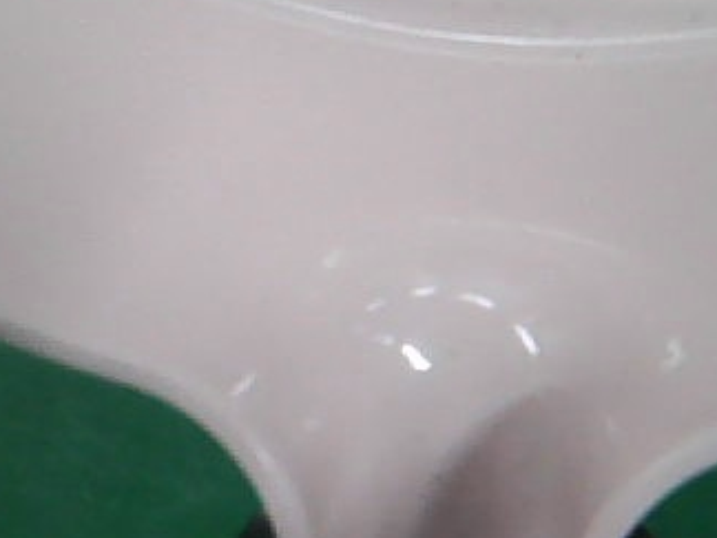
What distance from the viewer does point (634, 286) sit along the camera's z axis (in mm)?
111

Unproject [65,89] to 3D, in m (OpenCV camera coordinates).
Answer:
(-0.030, -0.019, 0.117)

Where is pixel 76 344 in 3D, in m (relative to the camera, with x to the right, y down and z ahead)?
(-0.032, 0.009, 0.127)

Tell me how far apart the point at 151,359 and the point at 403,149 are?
3.7 centimetres

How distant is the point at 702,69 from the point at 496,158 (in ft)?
0.081

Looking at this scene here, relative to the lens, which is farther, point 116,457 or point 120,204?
point 116,457

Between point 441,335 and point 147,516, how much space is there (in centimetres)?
10.6

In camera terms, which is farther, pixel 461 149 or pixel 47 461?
pixel 47 461

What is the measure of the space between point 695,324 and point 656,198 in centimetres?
1.5

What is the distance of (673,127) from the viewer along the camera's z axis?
0.117m

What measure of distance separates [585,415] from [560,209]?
0.023 meters

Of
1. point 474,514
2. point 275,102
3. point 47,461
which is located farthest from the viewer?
point 47,461

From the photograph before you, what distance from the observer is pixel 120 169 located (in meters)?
0.116

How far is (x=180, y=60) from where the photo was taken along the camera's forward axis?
0.403 ft

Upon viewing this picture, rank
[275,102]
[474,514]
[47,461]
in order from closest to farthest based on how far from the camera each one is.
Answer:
[474,514]
[275,102]
[47,461]

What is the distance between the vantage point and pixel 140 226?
0.375ft

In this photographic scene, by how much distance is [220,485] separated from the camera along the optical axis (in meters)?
0.186

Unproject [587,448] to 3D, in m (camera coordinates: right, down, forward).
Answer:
(0.022, 0.018, 0.105)

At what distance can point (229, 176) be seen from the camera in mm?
119

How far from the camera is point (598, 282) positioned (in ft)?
0.371

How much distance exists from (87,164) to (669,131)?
6.1cm

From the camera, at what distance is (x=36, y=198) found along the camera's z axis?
112 millimetres
